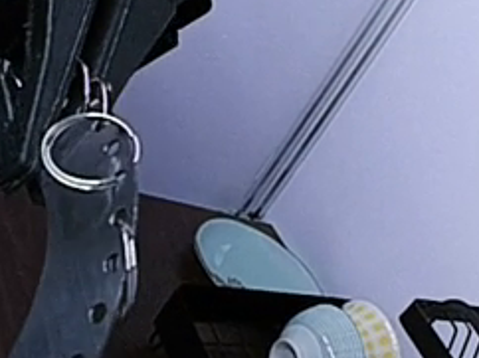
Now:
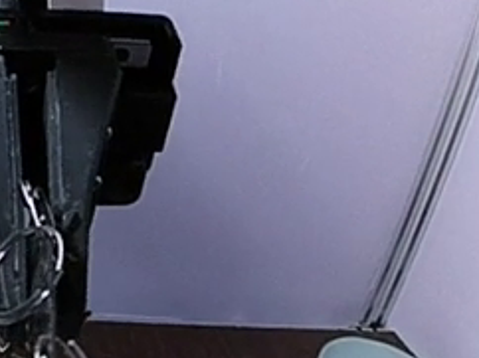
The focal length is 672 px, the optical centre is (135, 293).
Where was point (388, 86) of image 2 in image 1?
out of view
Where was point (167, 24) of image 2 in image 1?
moved
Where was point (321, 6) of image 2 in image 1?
out of view
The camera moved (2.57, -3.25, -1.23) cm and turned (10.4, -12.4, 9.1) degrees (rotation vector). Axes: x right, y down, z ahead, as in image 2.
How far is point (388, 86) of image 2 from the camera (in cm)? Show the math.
Match in image 1: out of view, so can't triangulate
Depth ≈ 81.2 cm
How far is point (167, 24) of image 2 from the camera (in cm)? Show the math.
Match in image 1: it moved, so can't triangulate
Depth ≈ 20.8 cm
